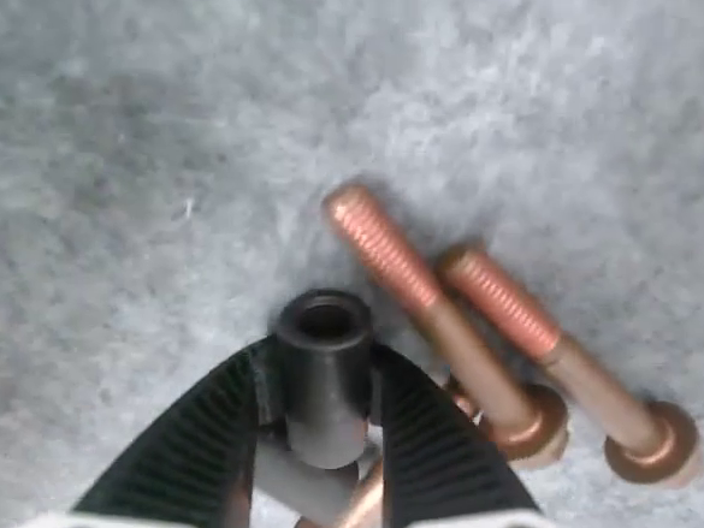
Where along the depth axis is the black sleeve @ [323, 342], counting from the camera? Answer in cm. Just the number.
10.1
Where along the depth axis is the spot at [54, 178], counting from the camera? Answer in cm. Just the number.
9.4
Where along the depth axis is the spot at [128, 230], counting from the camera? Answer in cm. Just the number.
10.0
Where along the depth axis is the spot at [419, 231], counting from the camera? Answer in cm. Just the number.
10.0
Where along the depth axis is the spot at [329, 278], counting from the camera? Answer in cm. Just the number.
10.6
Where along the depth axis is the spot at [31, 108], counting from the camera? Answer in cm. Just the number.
8.6
